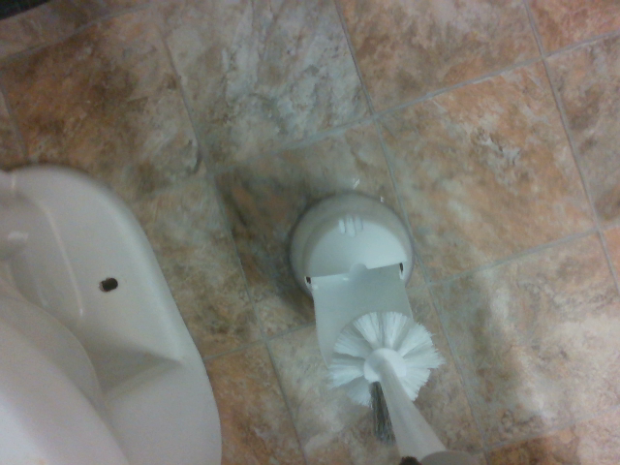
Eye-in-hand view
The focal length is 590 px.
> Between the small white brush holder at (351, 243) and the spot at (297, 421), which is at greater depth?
The spot at (297, 421)
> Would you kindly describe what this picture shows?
A white toilet brush is held over its open white holder on a brown and grey tiled floor, with the base of a white toilet at the left.
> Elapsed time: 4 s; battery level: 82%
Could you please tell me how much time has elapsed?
The elapsed time is 4 s.
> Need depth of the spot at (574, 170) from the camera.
64.1 centimetres
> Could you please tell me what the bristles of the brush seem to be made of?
White plastic
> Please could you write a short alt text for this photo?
A white toilet brush and its holder beside a toilet on a tiled floor.
